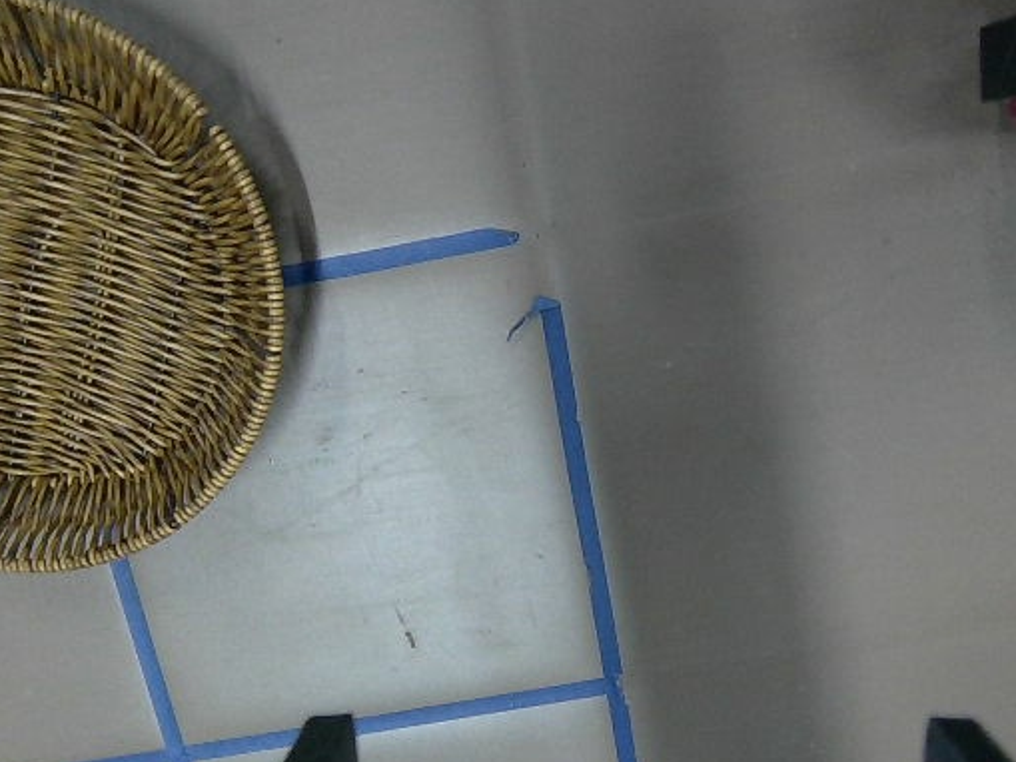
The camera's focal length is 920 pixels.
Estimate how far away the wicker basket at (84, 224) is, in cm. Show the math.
Physical size ≈ 23.5 cm
Edges: (91, 18), (91, 563)
Size in the image = 563 - 18 = 545 px
Depth = focal length * physical size / size in the image = 920 * 23.5 / 545 = 39.7 cm
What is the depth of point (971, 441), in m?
0.45
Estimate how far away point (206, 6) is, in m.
0.41
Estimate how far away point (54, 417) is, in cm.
44.2
